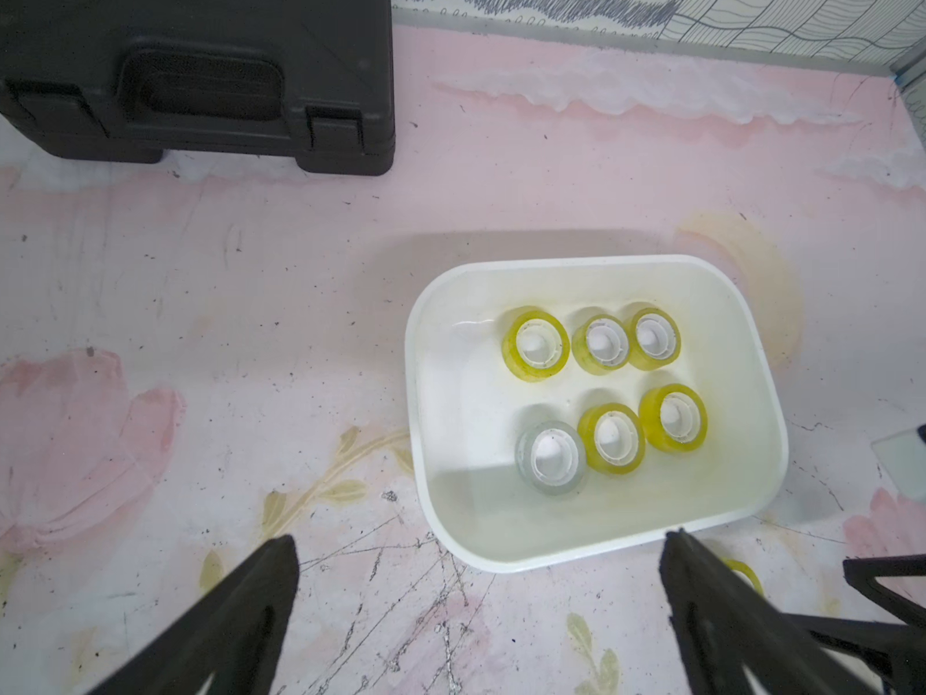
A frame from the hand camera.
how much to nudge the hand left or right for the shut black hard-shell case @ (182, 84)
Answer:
7.7 inches to the left
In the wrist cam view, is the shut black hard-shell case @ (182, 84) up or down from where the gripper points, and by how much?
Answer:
4.4 inches up
